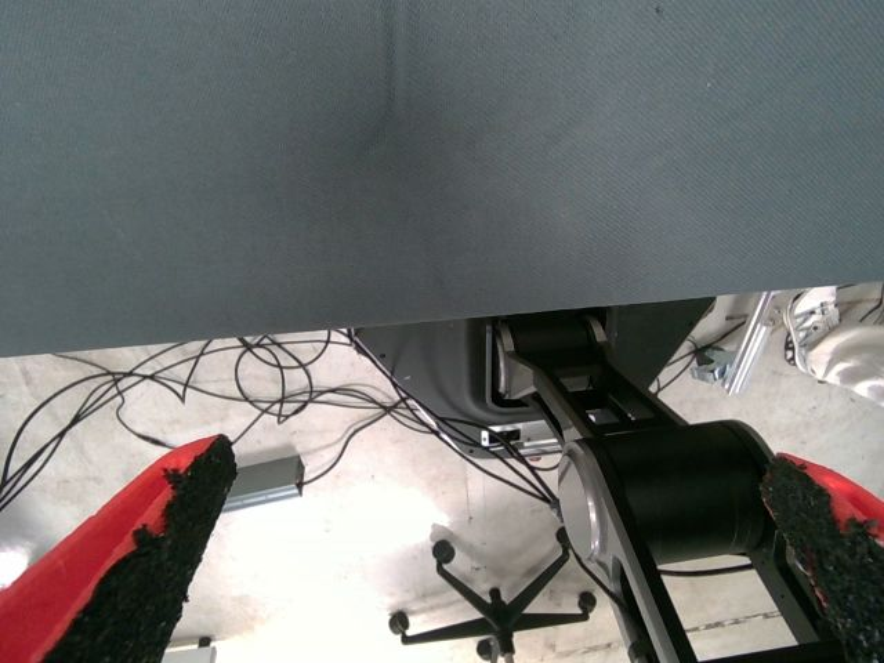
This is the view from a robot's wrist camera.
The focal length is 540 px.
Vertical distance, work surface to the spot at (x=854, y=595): 11 centimeters
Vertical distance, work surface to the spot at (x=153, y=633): 11 centimeters
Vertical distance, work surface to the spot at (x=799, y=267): 0 centimeters
